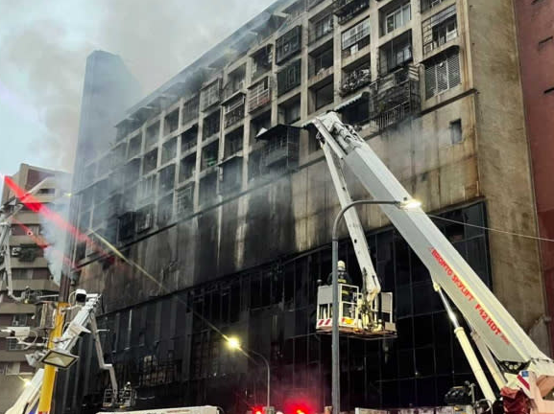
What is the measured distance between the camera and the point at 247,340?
130ft

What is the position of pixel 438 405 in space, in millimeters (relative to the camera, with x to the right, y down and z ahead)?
(6587, 8131, 28016)

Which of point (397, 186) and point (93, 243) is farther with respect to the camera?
point (93, 243)

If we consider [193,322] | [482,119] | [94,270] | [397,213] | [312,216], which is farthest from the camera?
[94,270]

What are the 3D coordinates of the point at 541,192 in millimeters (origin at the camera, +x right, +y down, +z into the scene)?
(11958, -669, 30526)

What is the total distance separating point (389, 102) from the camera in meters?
33.8

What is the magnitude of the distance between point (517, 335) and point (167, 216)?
38434 millimetres

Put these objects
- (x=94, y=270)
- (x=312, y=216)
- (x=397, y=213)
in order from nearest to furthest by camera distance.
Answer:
(x=397, y=213)
(x=312, y=216)
(x=94, y=270)

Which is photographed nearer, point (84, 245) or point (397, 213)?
point (397, 213)

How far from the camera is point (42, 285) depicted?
262ft

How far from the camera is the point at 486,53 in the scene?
104 ft

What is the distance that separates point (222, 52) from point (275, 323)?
22.7 metres

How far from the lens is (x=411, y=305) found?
30.0 meters

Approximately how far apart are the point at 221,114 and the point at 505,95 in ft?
74.6

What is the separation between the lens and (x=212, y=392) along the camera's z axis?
40.9 metres

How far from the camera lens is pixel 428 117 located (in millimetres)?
31942

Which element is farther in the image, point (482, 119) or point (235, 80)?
point (235, 80)

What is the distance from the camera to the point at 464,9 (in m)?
31.8

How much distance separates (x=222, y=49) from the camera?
51.2 metres

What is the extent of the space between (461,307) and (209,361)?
2728 centimetres

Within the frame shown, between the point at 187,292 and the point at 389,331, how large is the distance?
24.6 meters

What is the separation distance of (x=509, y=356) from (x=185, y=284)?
33.1 metres

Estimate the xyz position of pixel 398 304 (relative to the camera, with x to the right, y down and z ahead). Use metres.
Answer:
(5.47, 4.37, 30.71)
